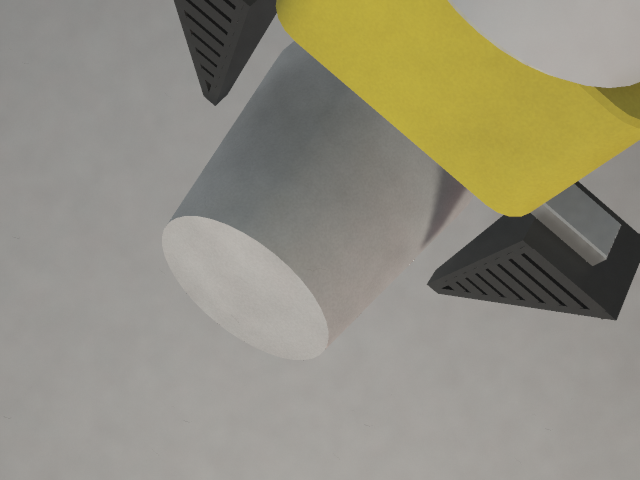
From pixel [160, 218] to the cup at [305, 212] it is 0.878 m.
From pixel [315, 275] to pixel [220, 191] it is 0.038 m.
From pixel [481, 154] to pixel [126, 430] it is 0.971 m.
